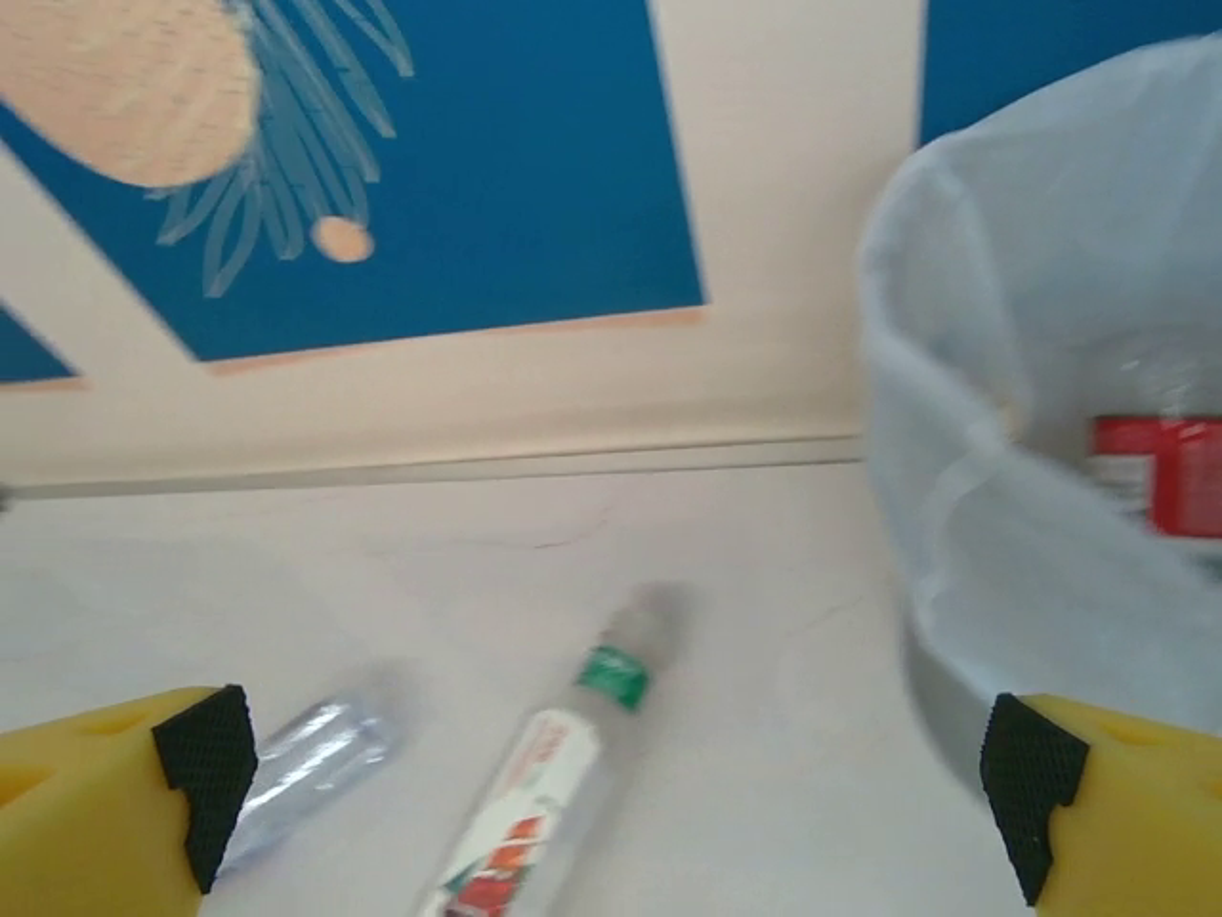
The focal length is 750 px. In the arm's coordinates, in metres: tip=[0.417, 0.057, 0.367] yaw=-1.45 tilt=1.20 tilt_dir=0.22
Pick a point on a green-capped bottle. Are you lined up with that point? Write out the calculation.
Green-capped bottle: pixel (556, 784)
Spot straight below the gripper: below the picture
Gap right in the picture ≈ -0.100 m
Gap up in the picture ≈ 0.091 m
Picture right, in the arm's axes = (cos(yaw), sin(yaw)) = (cos(-1.45), sin(-1.45)) = (0.121, -0.993)
Picture up, in the arm's axes = (-sin(yaw), cos(yaw)) = (0.993, 0.121)
Move = gap right × picture right + gap up × picture up = -0.100 × (0.121, -0.993) + 0.091 × (0.993, 0.121) = (0.078, 0.110) m
New position = tip + move = (0.417, 0.057) + (0.078, 0.110) = (0.495, 0.167) m
Distance to move = √(0.078² + 0.110²) = 0.135 m
Lined up (within 0.02 m)? 0.135 ≥ 0.02, so no
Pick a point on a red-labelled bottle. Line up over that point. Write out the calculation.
Red-labelled bottle: pixel (1156, 469)
Spot straight below the gripper: below the picture
Gap right in the picture ≈ 0.196 m
Gap up in the picture ≈ 0.181 m
Picture right, in the arm's axes = (cos(yaw), sin(yaw)) = (cos(-1.45), sin(-1.45)) = (0.121, -0.993)
Picture up, in the arm's axes = (-sin(yaw), cos(yaw)) = (0.993, 0.121)
Move = gap right × picture right + gap up × picture up = 0.196 × (0.121, -0.993) + 0.181 × (0.993, 0.121) = (0.203, -0.173) m
New position = tip + move = (0.417, 0.057) + (0.203, -0.173) = (0.620, -0.116) m
Distance to move = √(0.203² + (-0.173)²) = 0.267 m
Already lined up (within 0.02 m)? 0.267 ≥ 0.02, so no
